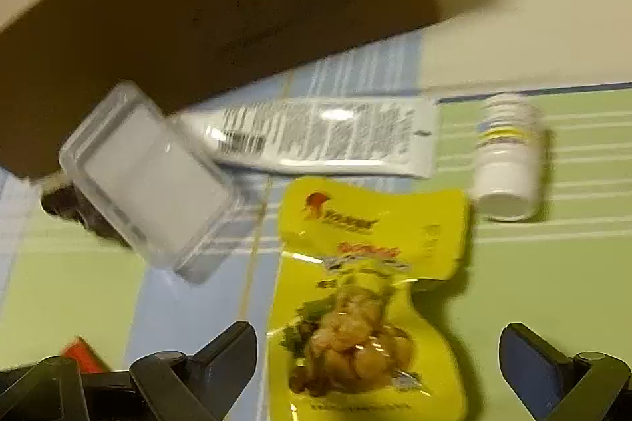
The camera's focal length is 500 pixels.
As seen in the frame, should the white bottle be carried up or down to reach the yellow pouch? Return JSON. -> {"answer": "down"}
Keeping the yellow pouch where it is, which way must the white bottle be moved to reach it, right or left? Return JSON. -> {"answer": "left"}
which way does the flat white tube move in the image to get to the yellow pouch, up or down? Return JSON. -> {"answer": "down"}
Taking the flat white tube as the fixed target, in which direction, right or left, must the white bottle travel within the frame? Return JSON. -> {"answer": "left"}
